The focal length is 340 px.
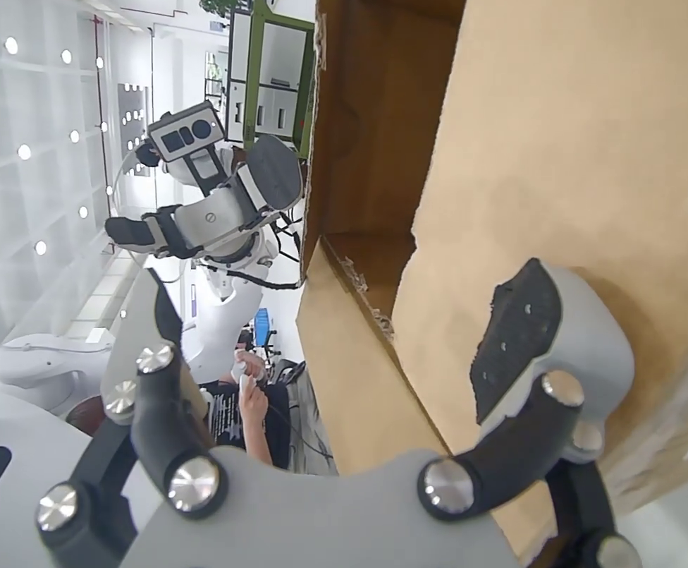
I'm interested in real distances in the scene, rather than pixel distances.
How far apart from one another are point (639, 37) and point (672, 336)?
75mm

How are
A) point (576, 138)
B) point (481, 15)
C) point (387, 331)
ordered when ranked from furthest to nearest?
point (387, 331) → point (481, 15) → point (576, 138)

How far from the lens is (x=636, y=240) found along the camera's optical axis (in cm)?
7.7

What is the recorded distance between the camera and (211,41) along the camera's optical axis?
597.1 centimetres

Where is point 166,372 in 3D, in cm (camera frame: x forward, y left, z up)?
(7.9, 4.2, -2.1)

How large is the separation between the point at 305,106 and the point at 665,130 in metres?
1.94

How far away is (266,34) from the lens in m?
1.54

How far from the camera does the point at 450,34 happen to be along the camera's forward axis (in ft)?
0.95

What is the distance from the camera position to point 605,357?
6.9cm

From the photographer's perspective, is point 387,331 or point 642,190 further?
point 387,331

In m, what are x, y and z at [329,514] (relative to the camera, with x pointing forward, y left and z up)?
(0.058, 0.003, -0.038)

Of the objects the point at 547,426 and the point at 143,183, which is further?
the point at 143,183

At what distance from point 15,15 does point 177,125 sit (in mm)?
8665

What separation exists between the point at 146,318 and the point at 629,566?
0.12 m

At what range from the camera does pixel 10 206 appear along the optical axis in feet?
17.39

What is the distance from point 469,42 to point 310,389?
1.09 meters

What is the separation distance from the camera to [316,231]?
0.35m

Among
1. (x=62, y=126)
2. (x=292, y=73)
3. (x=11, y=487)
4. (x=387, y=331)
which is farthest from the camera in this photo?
(x=62, y=126)

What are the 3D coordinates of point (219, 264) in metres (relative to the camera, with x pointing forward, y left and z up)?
(0.350, 0.133, 0.021)

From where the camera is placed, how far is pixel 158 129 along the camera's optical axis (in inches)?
11.49

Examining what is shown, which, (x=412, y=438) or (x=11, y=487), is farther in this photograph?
(x=11, y=487)

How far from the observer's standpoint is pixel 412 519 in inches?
2.25

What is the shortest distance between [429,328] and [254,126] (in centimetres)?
193.9
